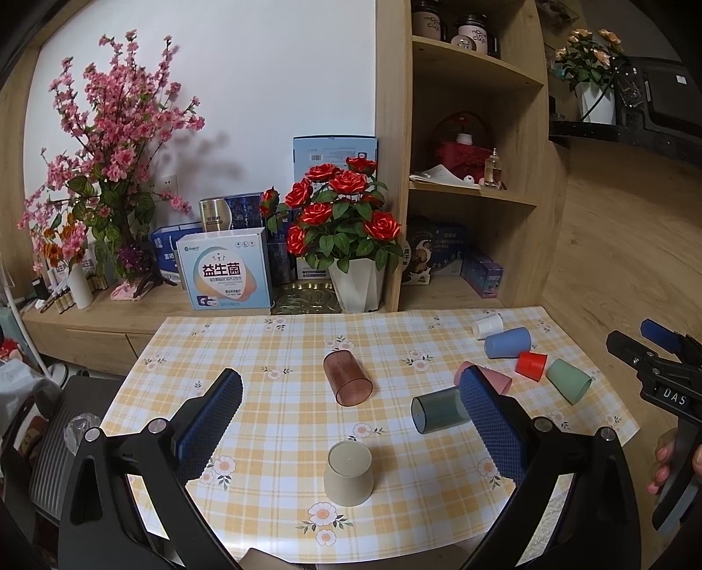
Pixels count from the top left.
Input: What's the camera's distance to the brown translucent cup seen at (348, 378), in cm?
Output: about 43.8 cm
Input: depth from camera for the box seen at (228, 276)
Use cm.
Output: about 74.1 cm
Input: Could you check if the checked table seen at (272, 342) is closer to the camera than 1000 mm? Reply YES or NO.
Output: YES
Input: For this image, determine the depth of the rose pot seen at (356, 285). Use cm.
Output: about 70.8 cm
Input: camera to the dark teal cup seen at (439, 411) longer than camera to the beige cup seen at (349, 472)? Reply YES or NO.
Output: YES
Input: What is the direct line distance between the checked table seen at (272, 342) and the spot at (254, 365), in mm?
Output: about 86 mm
